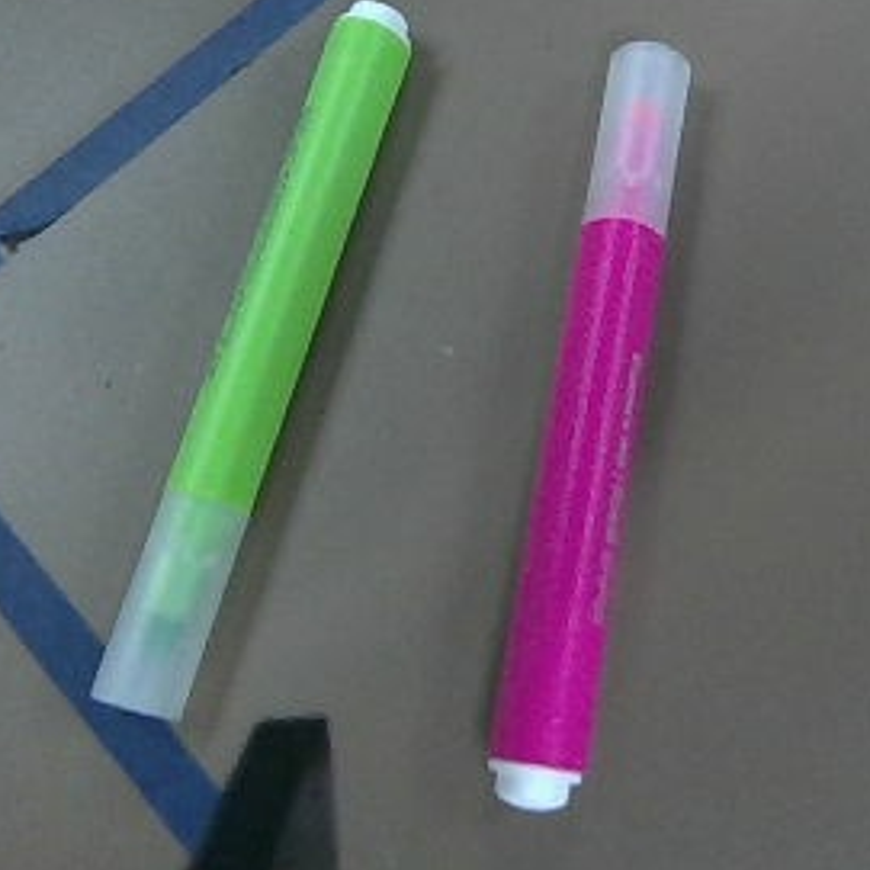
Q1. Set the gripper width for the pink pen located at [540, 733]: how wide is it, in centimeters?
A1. Approximately 1.5 centimeters.

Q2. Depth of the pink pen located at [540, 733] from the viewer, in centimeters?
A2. Approximately 23.4 centimeters.

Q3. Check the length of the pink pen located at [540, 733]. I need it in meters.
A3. It comes to about 0.134 meters.

